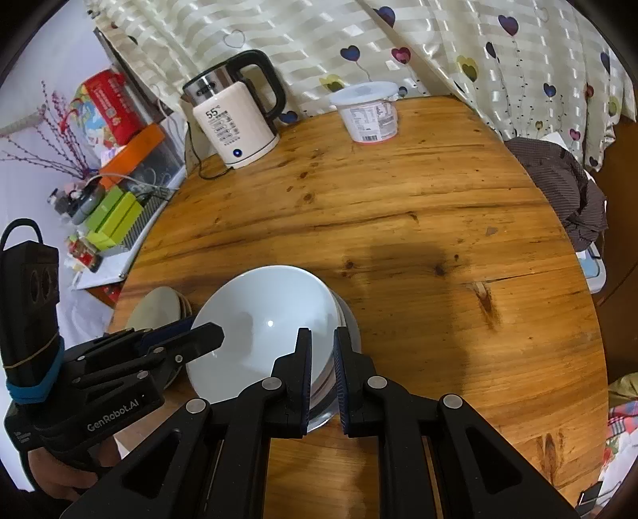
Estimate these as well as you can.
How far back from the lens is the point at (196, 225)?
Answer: Approx. 41.8 centimeters.
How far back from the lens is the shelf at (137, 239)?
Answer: Approx. 54.3 centimeters.
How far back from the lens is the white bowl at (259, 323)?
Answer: Approx. 18.8 centimeters.
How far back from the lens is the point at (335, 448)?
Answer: Approx. 15.5 centimeters.
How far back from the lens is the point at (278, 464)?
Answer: Approx. 15.9 centimeters.
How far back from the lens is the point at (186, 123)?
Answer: Approx. 51.3 centimeters.
